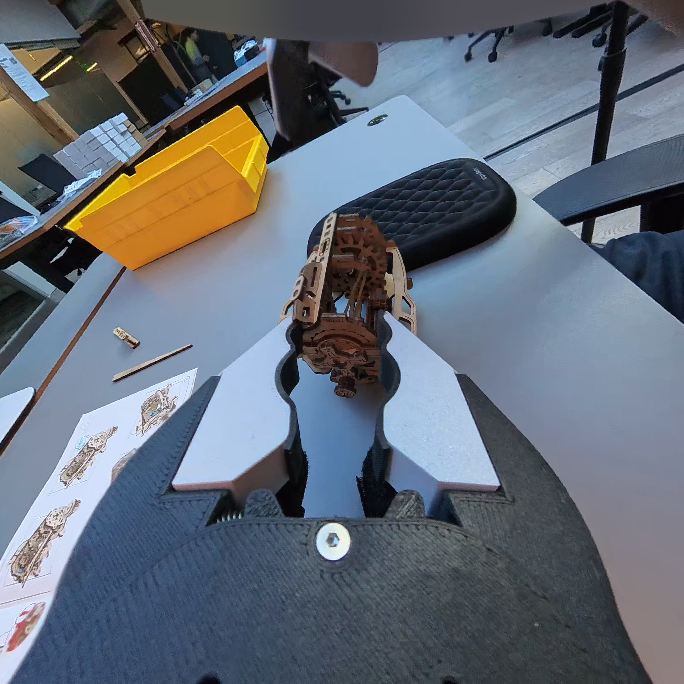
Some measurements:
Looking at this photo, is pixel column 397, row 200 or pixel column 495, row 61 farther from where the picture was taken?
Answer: pixel column 495, row 61
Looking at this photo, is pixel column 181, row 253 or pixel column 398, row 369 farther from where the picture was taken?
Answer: pixel column 181, row 253
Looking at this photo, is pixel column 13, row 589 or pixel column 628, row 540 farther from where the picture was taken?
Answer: pixel column 13, row 589
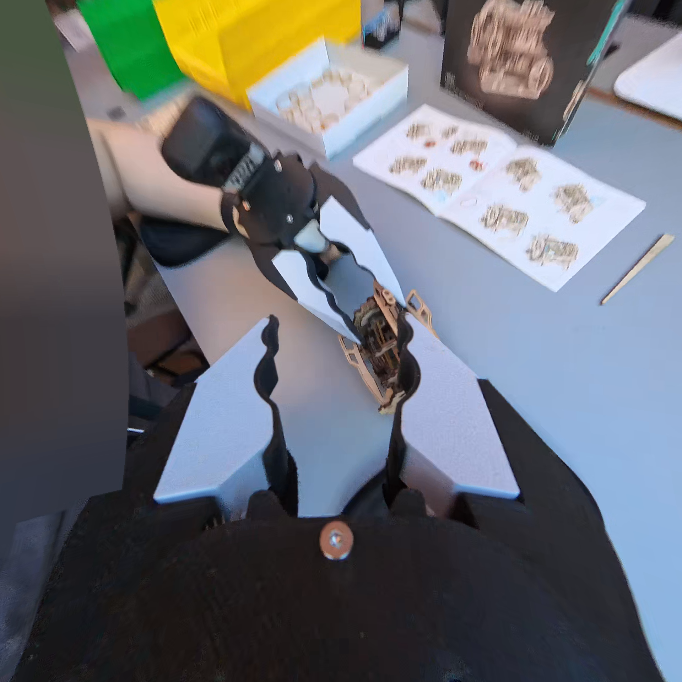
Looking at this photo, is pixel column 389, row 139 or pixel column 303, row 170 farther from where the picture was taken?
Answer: pixel column 389, row 139
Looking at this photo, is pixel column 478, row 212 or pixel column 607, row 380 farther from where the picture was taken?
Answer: pixel column 478, row 212
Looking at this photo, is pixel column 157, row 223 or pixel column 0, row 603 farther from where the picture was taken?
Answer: pixel column 157, row 223
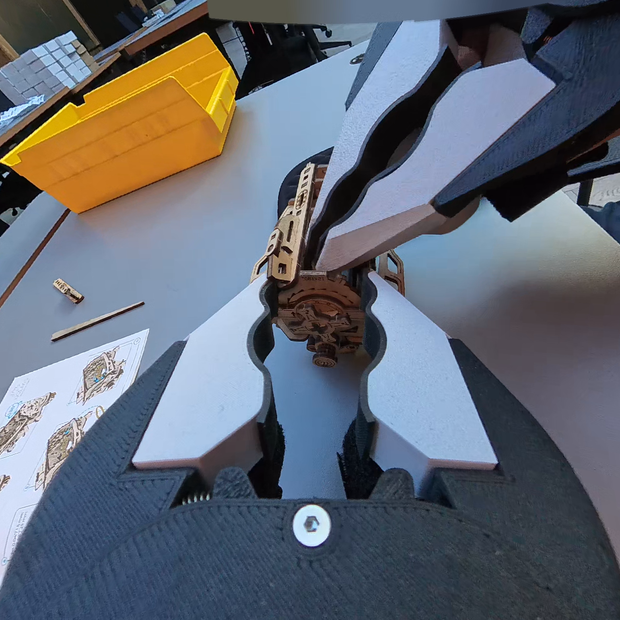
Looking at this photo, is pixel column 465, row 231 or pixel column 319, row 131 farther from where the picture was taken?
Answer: pixel column 319, row 131
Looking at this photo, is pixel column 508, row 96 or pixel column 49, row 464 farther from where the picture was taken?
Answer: pixel column 49, row 464
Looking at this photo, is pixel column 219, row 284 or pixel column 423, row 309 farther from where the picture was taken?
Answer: pixel column 219, row 284
